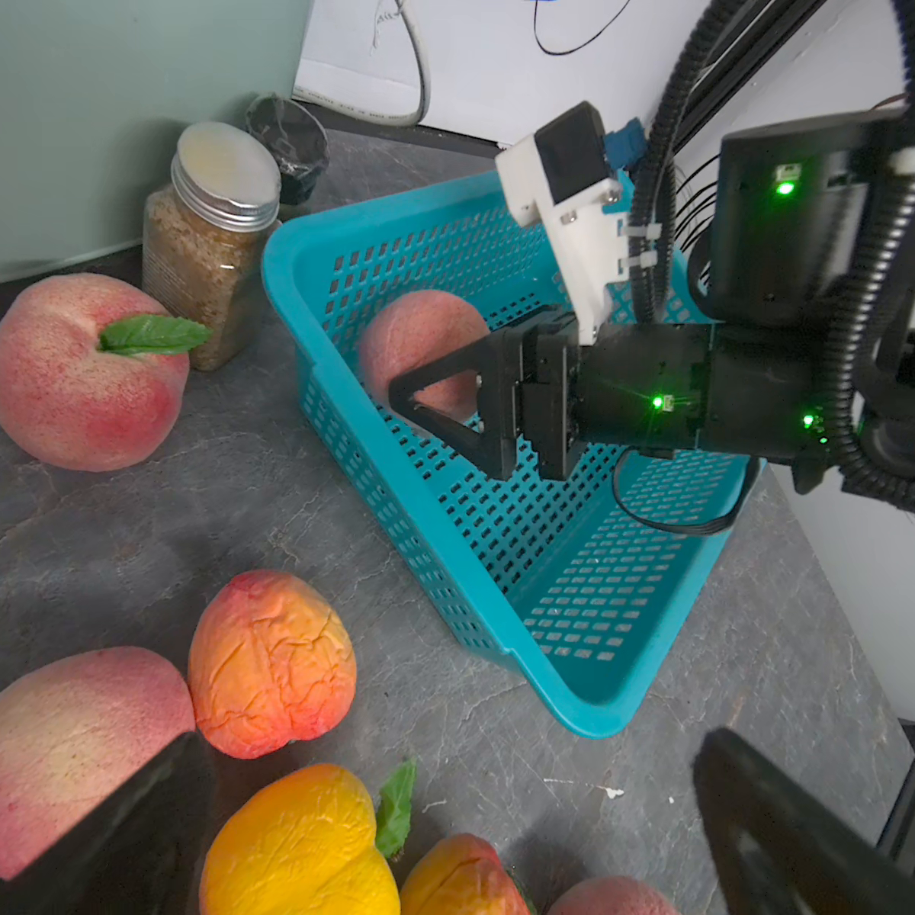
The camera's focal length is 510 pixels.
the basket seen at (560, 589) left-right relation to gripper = right
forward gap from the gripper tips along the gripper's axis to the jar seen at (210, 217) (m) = 0.171
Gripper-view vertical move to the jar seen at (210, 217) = up
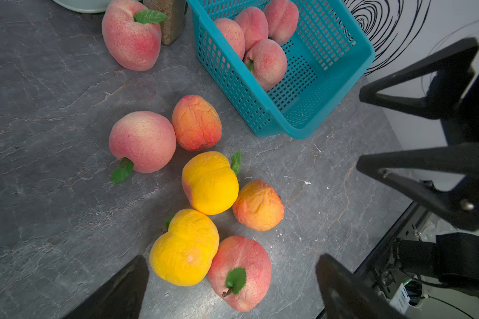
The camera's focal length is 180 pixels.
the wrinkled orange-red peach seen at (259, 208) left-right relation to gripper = right
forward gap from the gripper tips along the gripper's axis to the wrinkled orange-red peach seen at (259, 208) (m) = 0.125
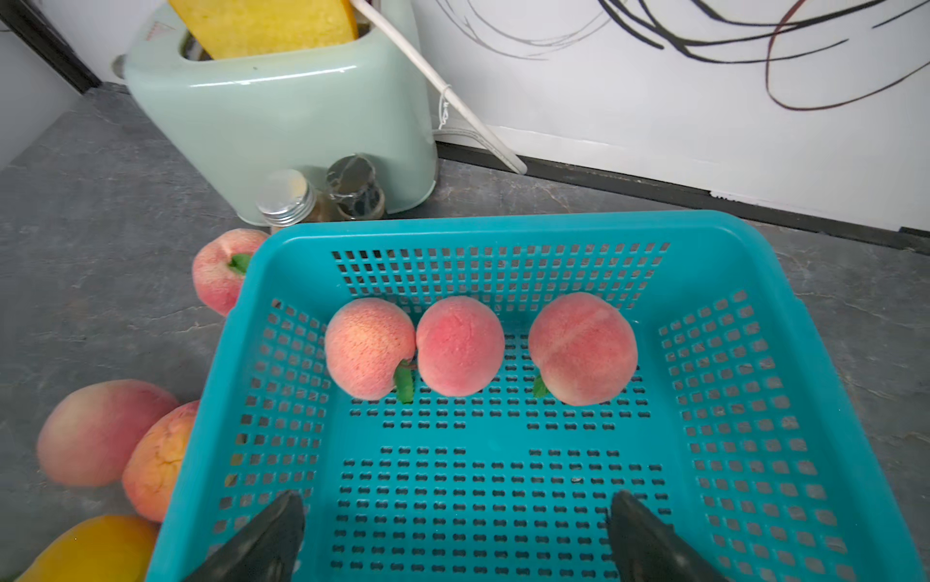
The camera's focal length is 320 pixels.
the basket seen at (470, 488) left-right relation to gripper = right
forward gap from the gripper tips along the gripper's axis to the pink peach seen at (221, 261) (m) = 0.197
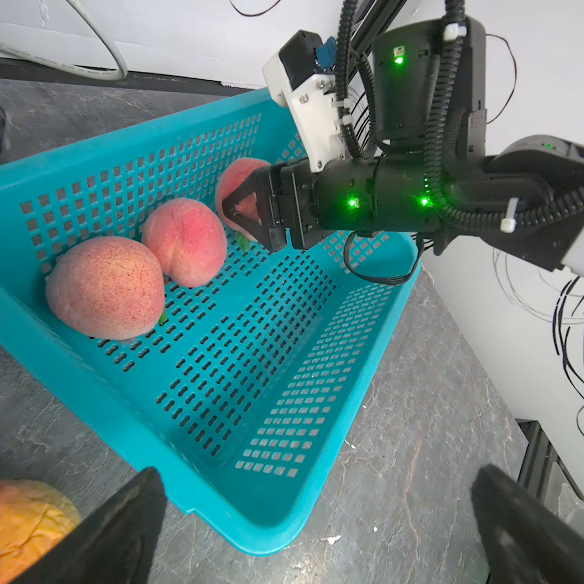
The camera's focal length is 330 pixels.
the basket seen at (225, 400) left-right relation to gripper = left
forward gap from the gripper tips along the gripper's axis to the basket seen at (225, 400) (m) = 0.169
